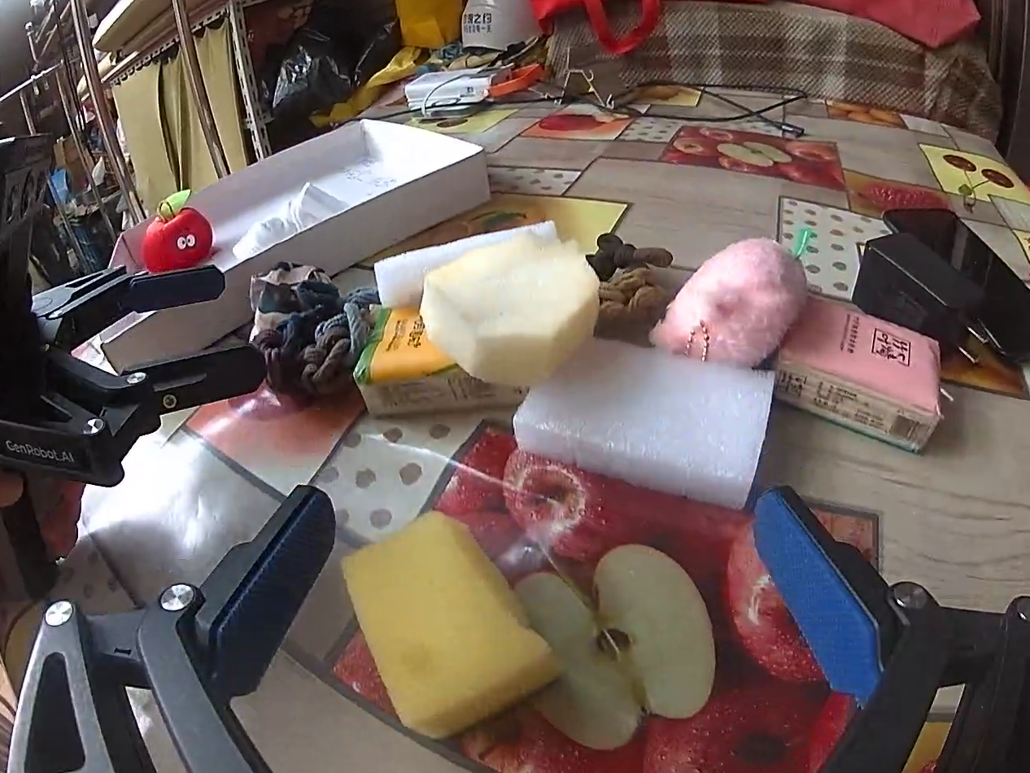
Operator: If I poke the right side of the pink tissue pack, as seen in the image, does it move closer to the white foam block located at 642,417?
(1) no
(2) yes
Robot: 2
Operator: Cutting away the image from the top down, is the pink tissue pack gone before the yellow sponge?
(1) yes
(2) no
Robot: 1
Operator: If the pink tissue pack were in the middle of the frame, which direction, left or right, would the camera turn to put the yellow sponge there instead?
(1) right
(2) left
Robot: 2
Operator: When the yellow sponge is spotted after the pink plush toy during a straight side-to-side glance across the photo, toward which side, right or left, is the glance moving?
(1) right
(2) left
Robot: 2
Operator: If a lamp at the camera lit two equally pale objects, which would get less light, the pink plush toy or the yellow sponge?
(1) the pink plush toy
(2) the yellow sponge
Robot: 1
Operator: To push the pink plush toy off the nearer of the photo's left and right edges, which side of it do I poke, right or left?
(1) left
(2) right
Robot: 1
